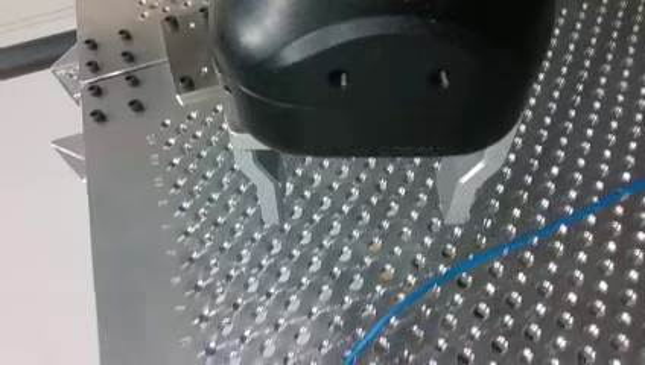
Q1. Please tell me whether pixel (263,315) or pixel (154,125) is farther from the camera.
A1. pixel (154,125)

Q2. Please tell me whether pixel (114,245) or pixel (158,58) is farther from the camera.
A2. pixel (158,58)

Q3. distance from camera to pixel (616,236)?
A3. 11.1 in

